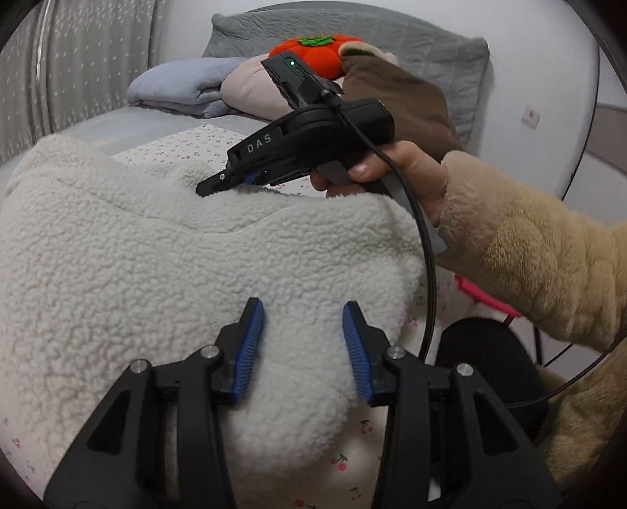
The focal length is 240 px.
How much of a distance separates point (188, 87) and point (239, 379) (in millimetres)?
964

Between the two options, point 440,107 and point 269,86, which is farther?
point 269,86

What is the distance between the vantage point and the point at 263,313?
0.355ft

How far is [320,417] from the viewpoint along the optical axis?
7.7 centimetres

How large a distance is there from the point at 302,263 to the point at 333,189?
0.079 meters

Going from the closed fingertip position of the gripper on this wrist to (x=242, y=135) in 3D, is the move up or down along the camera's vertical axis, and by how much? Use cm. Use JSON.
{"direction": "up", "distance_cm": 31.5}

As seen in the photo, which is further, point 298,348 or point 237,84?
point 237,84

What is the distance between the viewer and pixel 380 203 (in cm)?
13.8

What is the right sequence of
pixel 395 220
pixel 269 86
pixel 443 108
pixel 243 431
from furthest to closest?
pixel 269 86, pixel 443 108, pixel 395 220, pixel 243 431

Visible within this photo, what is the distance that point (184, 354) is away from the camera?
0.086 metres

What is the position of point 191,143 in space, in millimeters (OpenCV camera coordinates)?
(-230, -229, 427)

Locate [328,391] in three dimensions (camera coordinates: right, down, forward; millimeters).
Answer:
(10, 55, 86)

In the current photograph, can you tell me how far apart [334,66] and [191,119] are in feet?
1.559

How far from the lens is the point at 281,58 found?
6.78 inches

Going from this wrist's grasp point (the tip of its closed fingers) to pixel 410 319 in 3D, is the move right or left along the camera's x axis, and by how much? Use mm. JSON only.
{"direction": "right", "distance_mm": 96}

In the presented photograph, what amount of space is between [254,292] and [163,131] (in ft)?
2.067

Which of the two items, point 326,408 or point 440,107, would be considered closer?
point 326,408

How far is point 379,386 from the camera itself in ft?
0.213

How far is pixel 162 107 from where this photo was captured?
32.23 inches

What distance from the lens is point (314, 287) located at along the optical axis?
0.123m

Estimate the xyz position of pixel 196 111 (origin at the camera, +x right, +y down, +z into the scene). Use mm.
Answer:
(-402, -538, 733)

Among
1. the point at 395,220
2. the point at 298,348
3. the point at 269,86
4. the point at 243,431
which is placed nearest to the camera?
the point at 243,431

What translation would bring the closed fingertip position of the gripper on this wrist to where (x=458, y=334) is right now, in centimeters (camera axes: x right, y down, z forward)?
(14.6, 4.0, 5.2)

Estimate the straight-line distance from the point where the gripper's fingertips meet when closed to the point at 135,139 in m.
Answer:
0.617

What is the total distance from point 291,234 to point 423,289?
169mm

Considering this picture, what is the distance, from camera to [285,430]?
0.224 feet

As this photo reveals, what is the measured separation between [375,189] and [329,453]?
0.178 metres
